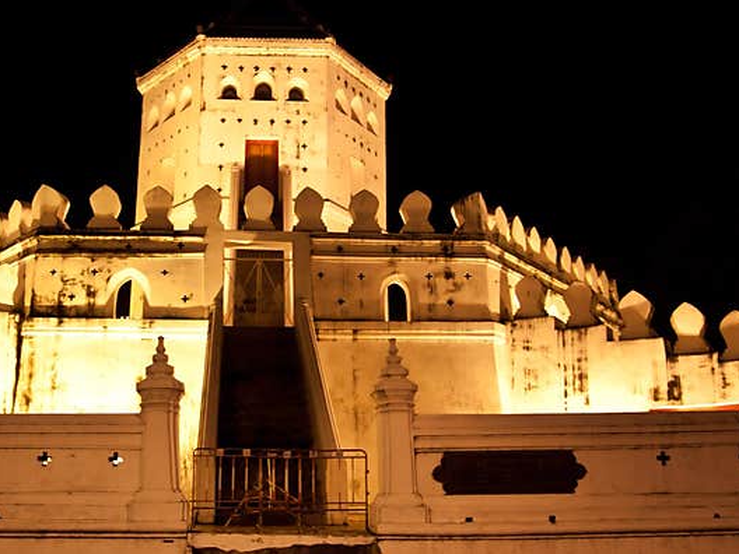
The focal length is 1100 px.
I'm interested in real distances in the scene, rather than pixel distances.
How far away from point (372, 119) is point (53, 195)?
328 inches

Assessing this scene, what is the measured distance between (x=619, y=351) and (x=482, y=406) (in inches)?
95.8

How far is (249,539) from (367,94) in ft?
52.8

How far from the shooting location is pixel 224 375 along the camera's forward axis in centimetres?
1599

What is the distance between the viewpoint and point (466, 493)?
11.1 m

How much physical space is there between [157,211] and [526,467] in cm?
1031

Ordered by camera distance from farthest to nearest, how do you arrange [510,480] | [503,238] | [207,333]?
[503,238], [207,333], [510,480]

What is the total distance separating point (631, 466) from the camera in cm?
1137

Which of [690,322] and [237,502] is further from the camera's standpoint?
[690,322]

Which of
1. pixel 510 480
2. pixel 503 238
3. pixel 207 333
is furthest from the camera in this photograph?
pixel 503 238

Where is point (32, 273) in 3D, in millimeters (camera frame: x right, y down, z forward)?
(-5774, -72, 18480)

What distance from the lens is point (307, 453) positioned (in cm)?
1167

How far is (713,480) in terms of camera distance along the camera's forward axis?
449 inches

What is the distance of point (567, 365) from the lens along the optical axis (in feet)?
60.8

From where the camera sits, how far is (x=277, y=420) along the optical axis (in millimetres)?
14470

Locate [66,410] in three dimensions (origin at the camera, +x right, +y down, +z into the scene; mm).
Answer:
(-4965, 2185, 17596)

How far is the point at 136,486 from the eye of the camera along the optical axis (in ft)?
35.3

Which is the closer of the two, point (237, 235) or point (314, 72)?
point (237, 235)

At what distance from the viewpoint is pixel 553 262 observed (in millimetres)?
22617

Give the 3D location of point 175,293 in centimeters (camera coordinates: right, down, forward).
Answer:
(-334, 27, 1876)

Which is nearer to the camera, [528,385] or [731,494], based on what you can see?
[731,494]

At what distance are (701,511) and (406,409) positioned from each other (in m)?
3.11

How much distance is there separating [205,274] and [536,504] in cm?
929
